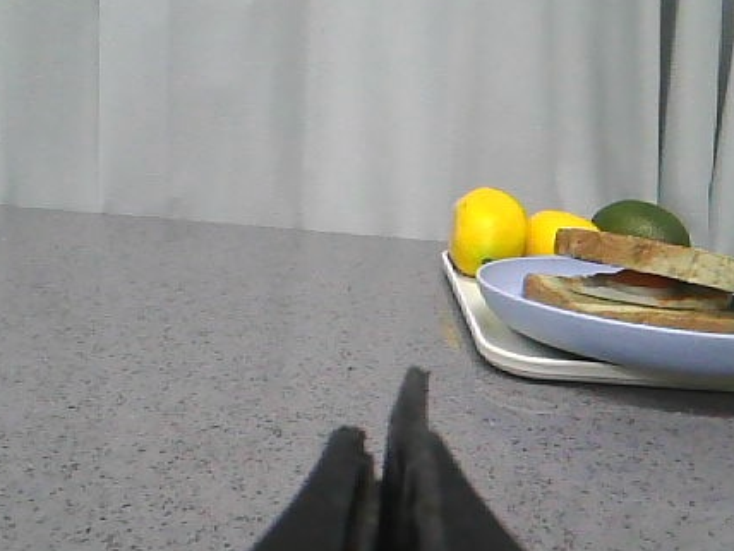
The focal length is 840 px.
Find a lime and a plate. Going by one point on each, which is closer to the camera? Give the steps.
Lime: pixel (642, 222), depth: about 66.5 cm
Plate: pixel (667, 339), depth: about 43.2 cm
Depths: 43.2 < 66.5
Closer: plate
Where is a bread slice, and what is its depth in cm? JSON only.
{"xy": [676, 261], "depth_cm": 48.9}
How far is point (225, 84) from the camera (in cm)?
74.7
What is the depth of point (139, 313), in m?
0.528
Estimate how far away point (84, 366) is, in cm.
43.9
